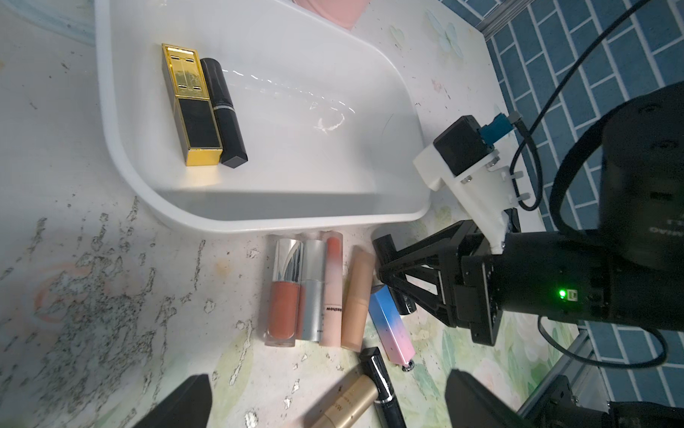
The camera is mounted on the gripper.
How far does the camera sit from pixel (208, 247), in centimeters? 17.8 cm
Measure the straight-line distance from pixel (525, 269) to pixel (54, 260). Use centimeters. 28.3 cm
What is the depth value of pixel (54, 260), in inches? 5.1 in
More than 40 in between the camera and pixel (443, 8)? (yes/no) no
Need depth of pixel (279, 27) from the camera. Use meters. 0.211 m
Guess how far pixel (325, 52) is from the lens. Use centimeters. 24.4 cm
